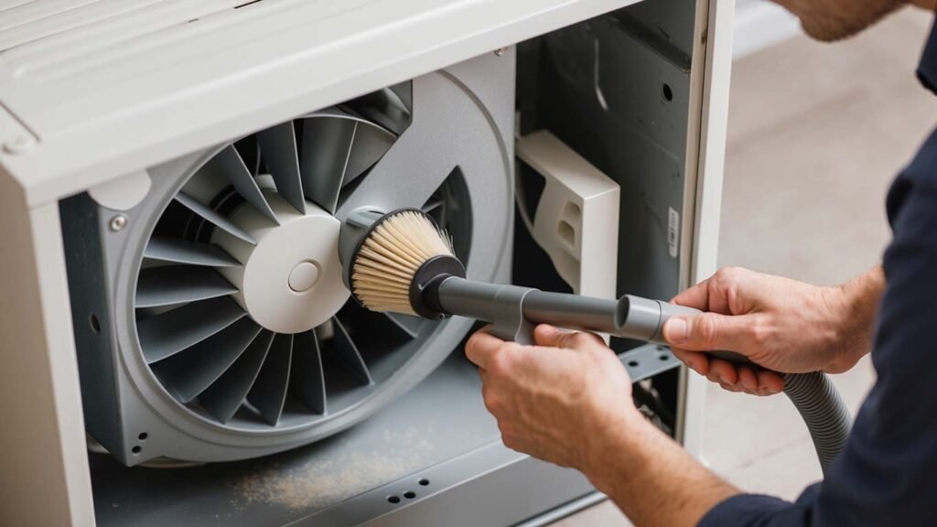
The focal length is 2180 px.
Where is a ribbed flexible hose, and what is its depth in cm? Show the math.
Position in the image: (820, 413)
Opposite edges: (803, 373), (837, 455)
Size in pixels = √((837 − 803)² + (455 − 373)²) = 89 px
True size ≈ 7.0 cm
Distance from the camera = focal length × true size / size in pixels = 2180 × 7.0 / 89 = 171.5 cm
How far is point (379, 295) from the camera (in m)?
1.714
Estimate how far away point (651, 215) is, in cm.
186.8
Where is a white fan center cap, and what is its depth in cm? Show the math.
Position in the image: (286, 266)
Opposite edges: (266, 196), (311, 328)
Size in pixels = √((311 − 266)² + (328 − 196)²) = 139 px
True size ≈ 10.9 cm
Distance from the camera = focal length × true size / size in pixels = 2180 × 10.9 / 139 = 170.9 cm
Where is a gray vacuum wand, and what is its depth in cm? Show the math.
Position in the image: (627, 325)
Opposite edges: (432, 284), (848, 414)
Size in pixels = √((848 − 432)² + (414 − 284)²) = 436 px
True size ≈ 33.2 cm
Distance from the camera = focal length × true size / size in pixels = 2180 × 33.2 / 436 = 166.0 cm
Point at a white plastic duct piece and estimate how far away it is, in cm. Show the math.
Position in the image: (575, 215)
Opposite edges: (544, 130), (604, 297)
Size in pixels = √((604 − 544)² + (297 − 130)²) = 177 px
True size ≈ 15.1 cm
Distance from the camera = focal length × true size / size in pixels = 2180 × 15.1 / 177 = 186.0 cm
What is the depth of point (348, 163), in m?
1.728
